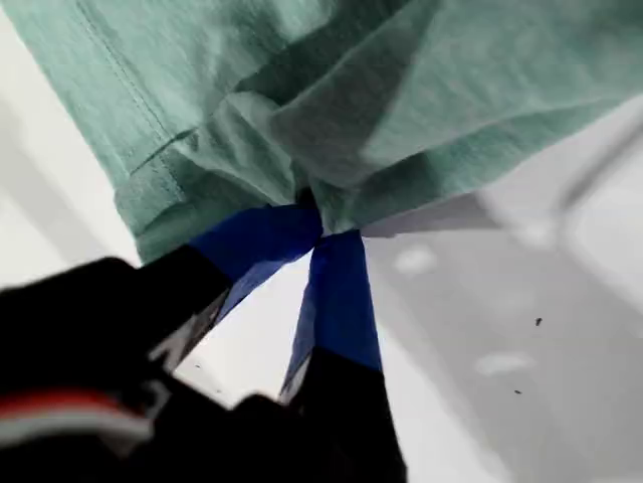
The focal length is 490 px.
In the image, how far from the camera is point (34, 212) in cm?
23.3

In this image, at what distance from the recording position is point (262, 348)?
20.4 cm

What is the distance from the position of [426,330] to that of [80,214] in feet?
0.518

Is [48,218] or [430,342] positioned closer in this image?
[430,342]

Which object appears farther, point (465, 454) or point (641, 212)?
point (465, 454)

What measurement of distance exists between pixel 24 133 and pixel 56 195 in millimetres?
29

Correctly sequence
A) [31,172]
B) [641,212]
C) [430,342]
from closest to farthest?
1. [641,212]
2. [430,342]
3. [31,172]

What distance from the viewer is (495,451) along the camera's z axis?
0.568ft

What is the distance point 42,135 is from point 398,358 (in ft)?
0.542

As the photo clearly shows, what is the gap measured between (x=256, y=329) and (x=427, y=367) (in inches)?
2.79

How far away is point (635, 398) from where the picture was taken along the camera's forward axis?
0.448ft

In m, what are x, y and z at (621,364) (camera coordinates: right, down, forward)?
(0.081, 0.033, 0.133)

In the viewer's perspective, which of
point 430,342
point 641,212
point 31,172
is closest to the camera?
point 641,212

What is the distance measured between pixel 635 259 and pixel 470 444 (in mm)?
93

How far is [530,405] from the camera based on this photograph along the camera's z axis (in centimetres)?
15.5

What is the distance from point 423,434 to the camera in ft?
0.609

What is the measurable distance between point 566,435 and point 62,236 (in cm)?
22.2

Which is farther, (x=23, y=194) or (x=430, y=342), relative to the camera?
(x=23, y=194)

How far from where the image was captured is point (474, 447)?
0.581 feet

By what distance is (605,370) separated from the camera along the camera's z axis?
0.448 feet

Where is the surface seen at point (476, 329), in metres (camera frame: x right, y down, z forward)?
(0.047, 0.026, 0.148)

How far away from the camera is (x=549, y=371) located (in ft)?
0.475

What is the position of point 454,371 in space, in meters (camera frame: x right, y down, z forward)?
(0.044, 0.042, 0.160)
